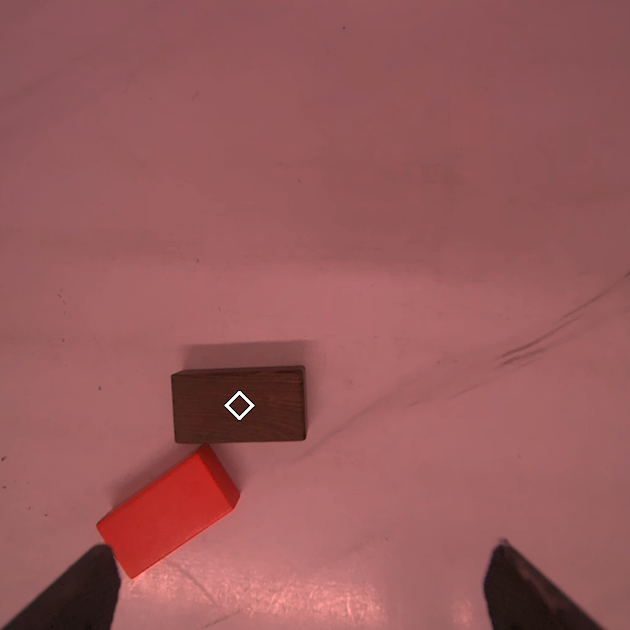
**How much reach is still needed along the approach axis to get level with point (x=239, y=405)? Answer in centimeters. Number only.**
8.8

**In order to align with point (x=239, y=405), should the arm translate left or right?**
left

